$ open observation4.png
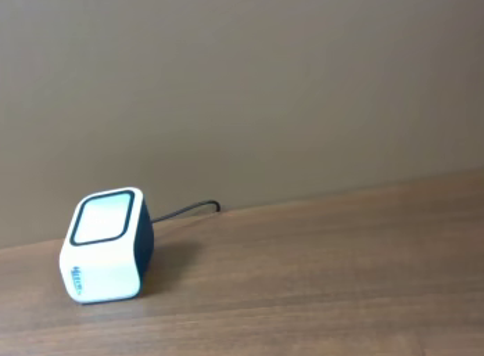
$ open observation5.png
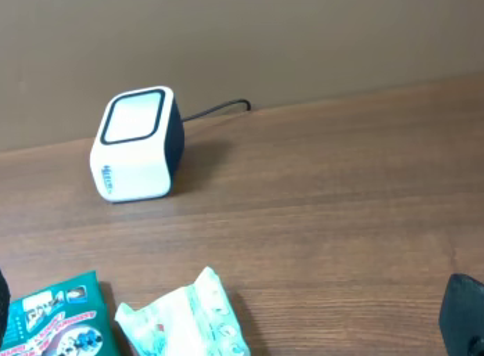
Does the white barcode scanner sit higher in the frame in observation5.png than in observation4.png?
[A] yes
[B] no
[A]
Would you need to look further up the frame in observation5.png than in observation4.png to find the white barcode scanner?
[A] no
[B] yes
[B]
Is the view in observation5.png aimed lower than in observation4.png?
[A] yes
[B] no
[A]
